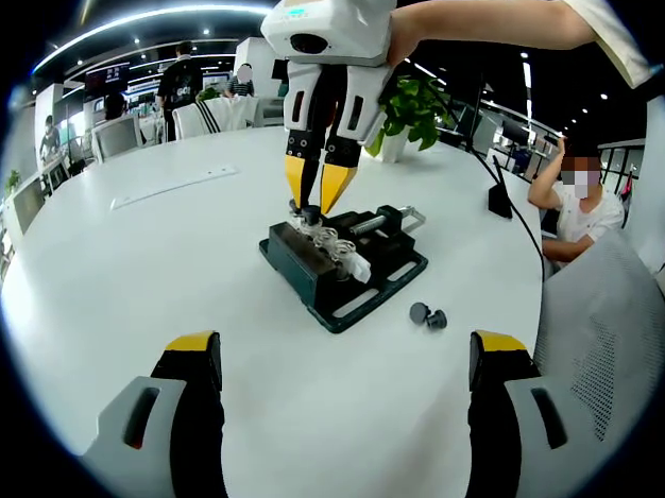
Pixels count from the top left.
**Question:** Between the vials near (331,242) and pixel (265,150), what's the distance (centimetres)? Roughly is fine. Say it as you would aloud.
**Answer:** Fifty-five centimetres

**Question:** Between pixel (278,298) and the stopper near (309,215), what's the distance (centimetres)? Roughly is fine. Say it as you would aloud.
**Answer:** Eight centimetres

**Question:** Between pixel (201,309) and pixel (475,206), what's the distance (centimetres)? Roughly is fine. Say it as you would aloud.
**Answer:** Fifty-six centimetres

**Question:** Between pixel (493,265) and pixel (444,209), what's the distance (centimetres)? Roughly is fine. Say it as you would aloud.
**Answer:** Seventeen centimetres

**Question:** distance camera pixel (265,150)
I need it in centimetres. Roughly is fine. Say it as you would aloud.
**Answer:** Sixty centimetres

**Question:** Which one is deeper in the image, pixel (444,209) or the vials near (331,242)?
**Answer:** Pixel (444,209)

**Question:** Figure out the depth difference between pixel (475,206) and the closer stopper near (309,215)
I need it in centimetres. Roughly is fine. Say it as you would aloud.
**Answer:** Twenty-six centimetres

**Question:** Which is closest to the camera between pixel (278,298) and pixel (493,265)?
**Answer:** Pixel (278,298)

